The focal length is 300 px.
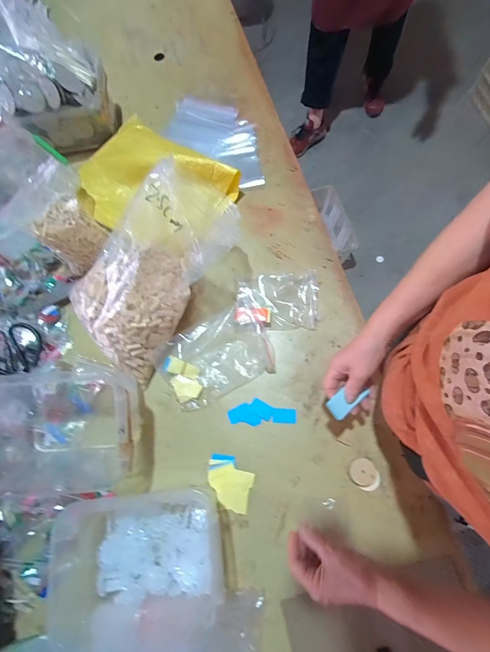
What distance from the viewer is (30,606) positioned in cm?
51.9

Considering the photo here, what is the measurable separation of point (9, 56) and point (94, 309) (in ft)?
1.896

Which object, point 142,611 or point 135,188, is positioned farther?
point 135,188

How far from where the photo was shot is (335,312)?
2.036 ft

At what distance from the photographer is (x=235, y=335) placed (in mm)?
611

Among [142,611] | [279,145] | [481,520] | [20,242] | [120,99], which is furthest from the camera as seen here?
[120,99]

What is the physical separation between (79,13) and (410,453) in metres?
1.549

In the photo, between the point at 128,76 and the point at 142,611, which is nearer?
the point at 142,611

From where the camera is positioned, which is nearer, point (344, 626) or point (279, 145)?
point (344, 626)

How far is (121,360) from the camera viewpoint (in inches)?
22.21

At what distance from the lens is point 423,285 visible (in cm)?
38.8

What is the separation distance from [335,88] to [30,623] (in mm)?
2192

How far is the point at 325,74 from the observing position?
1488 mm

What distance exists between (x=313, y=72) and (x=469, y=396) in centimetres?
178.7

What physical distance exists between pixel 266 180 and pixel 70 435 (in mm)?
705

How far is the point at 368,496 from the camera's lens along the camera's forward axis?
0.520m

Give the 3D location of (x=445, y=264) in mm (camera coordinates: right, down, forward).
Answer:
(245, -76, 368)

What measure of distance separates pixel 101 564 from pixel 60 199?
2.199 feet

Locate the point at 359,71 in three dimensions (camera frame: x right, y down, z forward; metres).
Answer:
(0.581, -1.298, 1.532)

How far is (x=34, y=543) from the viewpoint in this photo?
21.24 inches

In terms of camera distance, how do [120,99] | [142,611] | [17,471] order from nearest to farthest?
[142,611] < [17,471] < [120,99]

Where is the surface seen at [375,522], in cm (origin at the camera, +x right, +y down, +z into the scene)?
(21.8, 33.0, 50.4)

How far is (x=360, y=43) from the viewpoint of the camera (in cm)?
142.5
